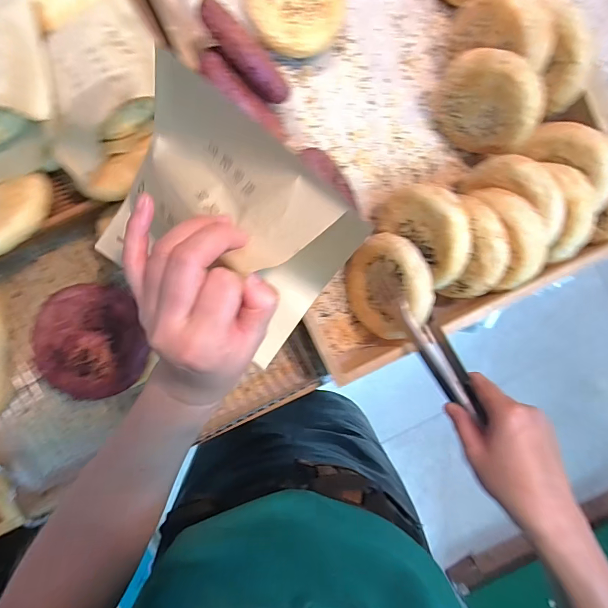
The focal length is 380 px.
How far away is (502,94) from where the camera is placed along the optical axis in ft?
1.329

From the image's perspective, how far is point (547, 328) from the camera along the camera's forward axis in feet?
4.651

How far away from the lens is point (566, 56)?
399mm

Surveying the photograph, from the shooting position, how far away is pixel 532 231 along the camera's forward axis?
0.412m

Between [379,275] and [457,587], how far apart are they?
5.084ft

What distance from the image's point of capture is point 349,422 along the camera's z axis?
2.543ft

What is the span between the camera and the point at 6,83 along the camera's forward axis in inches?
13.20

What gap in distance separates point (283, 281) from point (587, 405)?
5.229ft

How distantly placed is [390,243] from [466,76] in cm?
20.3

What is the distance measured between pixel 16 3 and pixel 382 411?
1.447 m

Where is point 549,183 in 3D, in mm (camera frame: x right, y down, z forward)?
(260, -128, 406)

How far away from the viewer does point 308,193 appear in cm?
23.4

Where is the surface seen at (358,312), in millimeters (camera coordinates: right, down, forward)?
(69, 11, 487)

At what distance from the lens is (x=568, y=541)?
284mm

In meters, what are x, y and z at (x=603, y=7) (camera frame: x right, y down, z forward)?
(0.407, -0.403, 0.521)

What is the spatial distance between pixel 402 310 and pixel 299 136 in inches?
10.20

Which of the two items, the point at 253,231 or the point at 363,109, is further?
the point at 363,109

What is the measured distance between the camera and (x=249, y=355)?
24.0cm

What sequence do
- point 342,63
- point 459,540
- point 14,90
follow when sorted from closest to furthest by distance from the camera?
point 14,90
point 342,63
point 459,540

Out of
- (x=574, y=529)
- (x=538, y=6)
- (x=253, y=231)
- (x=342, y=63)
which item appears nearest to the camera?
(x=253, y=231)

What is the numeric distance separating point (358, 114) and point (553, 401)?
1423 millimetres

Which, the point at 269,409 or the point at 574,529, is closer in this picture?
the point at 574,529

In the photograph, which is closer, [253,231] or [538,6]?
[253,231]
